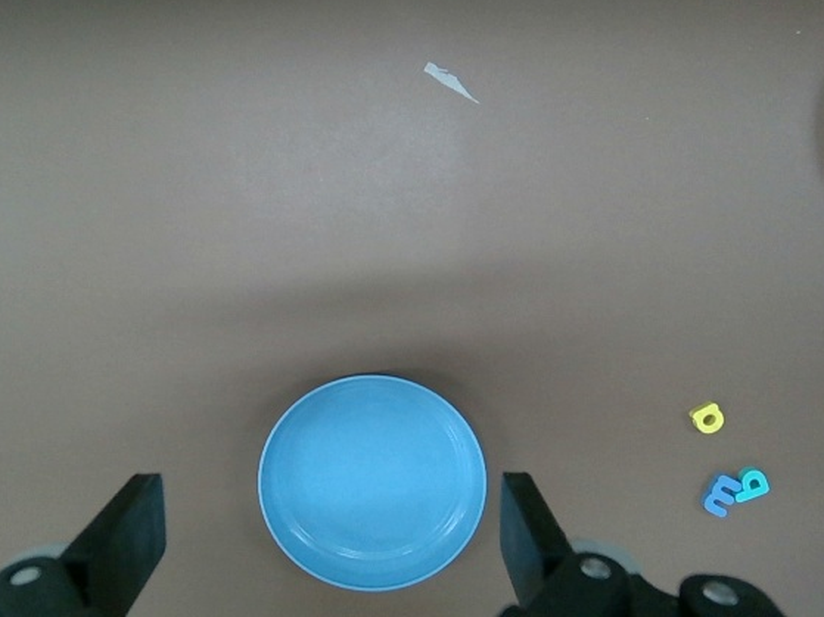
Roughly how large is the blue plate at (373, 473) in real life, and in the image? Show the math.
Actual span ≈ 19.6 cm
Edges: (294, 405), (450, 561)
Apparent span = √((450 - 294)² + (561 - 405)²) = 221 px
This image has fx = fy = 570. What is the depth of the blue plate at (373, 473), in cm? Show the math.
Depth = focal length · actual span / apparent span = 570 · 19.6 / 221 = 50.6 cm
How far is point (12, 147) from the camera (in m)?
0.50
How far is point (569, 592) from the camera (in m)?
0.10
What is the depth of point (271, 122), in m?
0.49
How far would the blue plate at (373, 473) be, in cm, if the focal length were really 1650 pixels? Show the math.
Depth = focal length · actual span / apparent span = 1650 · 19.6 / 221 = 146.3 cm
